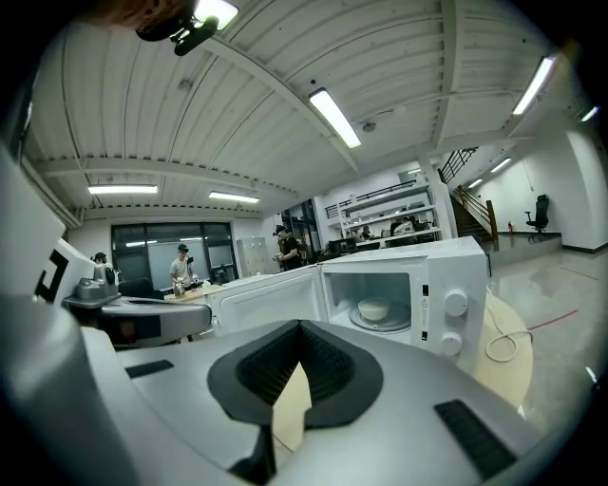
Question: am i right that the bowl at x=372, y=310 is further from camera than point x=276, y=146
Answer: nope

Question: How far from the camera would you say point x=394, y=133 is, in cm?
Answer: about 199.2 centimeters

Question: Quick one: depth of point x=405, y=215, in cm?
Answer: about 264.1 centimeters

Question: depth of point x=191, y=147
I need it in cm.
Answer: about 156.1 centimeters

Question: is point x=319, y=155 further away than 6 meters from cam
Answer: nope

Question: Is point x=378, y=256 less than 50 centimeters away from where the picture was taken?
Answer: yep

